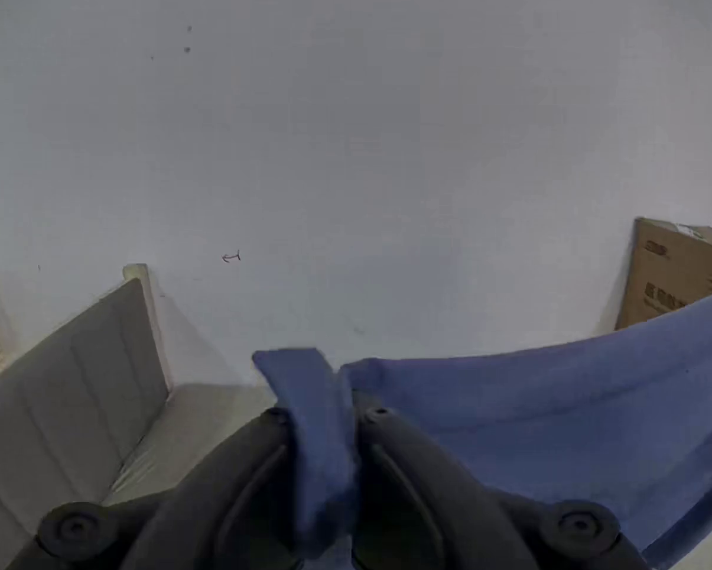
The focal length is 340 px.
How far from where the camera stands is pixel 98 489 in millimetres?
480

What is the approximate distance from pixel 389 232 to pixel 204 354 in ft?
2.082

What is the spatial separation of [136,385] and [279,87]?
2.684ft

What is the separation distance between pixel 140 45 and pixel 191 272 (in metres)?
0.639

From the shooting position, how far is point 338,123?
72.0cm

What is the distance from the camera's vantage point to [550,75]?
0.693 metres

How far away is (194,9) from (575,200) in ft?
3.779

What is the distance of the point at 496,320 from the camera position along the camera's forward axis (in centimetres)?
93.4

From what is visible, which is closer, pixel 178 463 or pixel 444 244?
pixel 178 463

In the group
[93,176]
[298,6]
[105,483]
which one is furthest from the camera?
[93,176]

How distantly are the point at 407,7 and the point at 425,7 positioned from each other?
0.047 metres

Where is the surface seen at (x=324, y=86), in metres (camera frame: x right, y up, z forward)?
(-0.066, 0.458, 0.686)

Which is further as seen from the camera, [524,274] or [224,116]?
[524,274]

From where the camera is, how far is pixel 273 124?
2.329 ft

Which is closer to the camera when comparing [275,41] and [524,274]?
[275,41]

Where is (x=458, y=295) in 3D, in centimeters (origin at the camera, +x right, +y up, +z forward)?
(28.0, -3.2, 89.7)

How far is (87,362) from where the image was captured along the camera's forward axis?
532 mm

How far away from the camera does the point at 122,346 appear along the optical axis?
671mm

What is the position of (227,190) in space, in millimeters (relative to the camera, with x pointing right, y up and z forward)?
(-312, 229, 758)

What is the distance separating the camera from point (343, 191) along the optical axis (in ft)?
2.558

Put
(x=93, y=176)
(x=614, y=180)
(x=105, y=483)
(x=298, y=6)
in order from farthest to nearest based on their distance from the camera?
(x=614, y=180), (x=93, y=176), (x=298, y=6), (x=105, y=483)

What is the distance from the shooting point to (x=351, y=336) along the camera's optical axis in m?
0.919

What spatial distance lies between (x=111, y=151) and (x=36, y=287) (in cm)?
60.1
